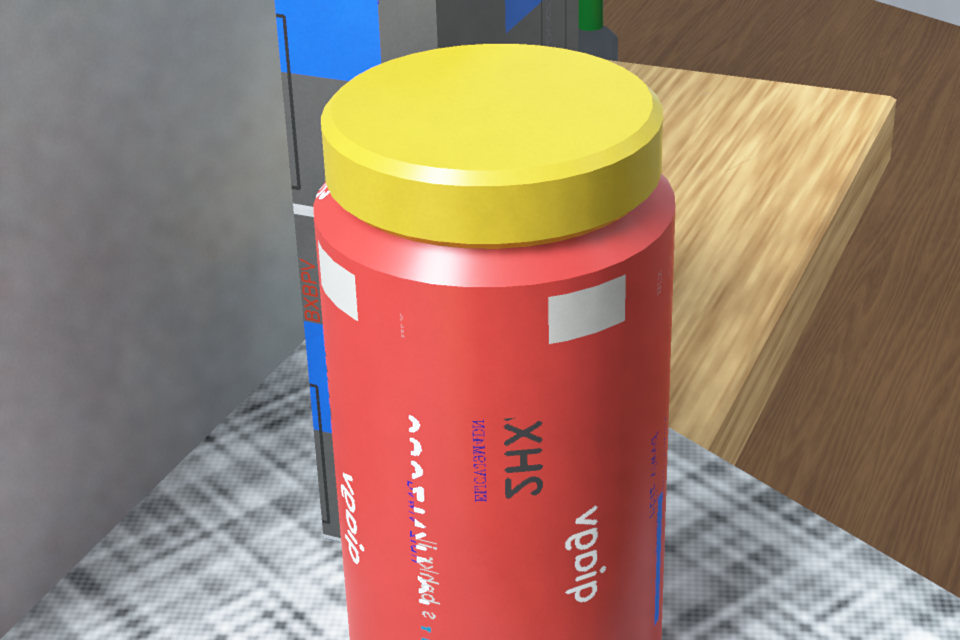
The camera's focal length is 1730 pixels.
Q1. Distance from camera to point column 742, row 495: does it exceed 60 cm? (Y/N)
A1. N

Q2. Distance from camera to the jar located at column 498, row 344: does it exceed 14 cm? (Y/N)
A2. Y

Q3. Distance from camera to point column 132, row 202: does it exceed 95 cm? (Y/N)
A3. N

